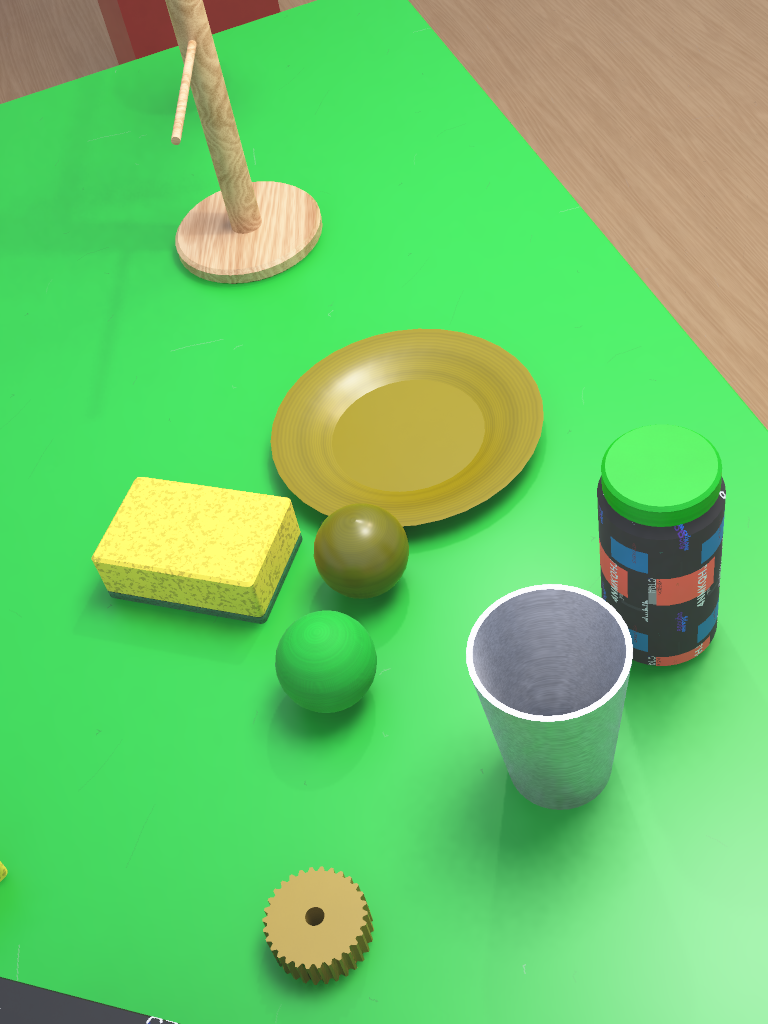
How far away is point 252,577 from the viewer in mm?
770

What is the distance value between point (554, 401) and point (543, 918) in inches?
14.16

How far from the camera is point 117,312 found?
1014 mm

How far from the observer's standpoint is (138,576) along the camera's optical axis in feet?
2.61

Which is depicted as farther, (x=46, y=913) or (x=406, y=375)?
(x=406, y=375)

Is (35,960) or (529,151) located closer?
(35,960)

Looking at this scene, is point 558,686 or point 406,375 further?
point 406,375

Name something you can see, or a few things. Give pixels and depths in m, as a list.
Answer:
- cup (553, 675): 0.693 m
- gear (318, 925): 0.645 m

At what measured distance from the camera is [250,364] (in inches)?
37.48

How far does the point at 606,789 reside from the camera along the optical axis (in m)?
0.69

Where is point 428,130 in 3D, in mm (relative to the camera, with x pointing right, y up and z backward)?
(37, 321, -1111)

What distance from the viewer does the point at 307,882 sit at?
0.66 m

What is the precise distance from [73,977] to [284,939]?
0.377 ft

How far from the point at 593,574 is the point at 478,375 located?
0.593 feet

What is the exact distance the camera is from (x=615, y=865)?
66.4cm

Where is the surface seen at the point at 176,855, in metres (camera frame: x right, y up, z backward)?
(-0.111, -0.183, -0.704)

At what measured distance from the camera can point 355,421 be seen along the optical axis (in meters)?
0.89

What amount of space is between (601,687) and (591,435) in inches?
8.97
